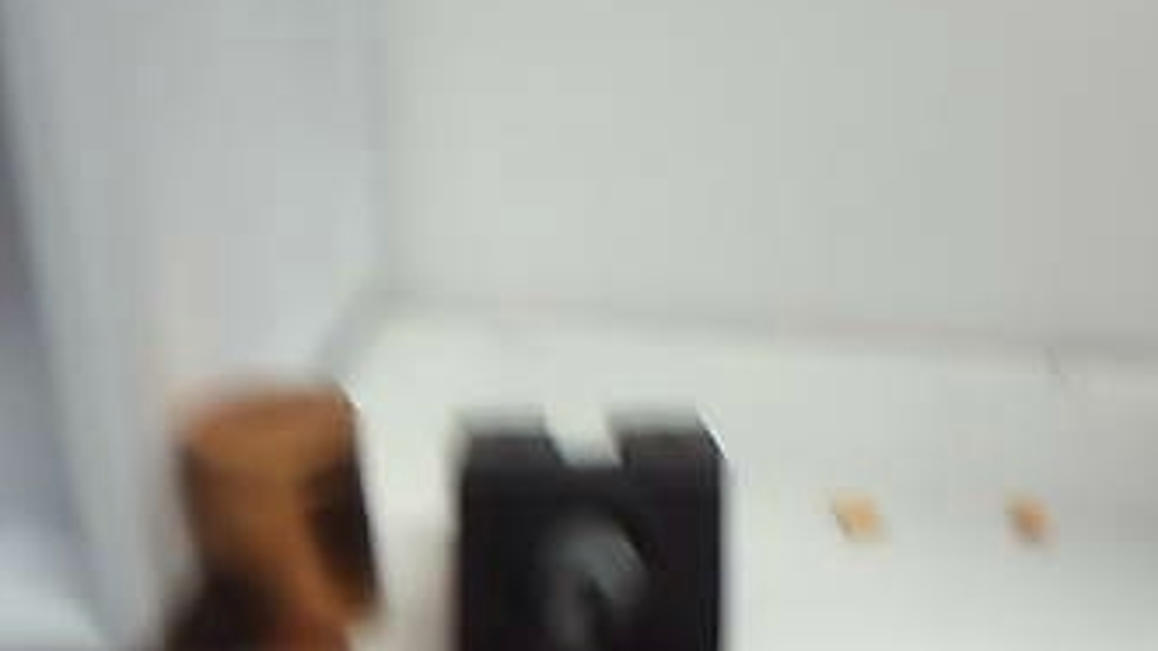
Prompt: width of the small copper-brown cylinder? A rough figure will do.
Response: approximately 43 mm

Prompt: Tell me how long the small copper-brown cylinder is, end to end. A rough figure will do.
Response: approximately 64 mm

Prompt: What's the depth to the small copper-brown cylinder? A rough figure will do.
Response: approximately 408 mm

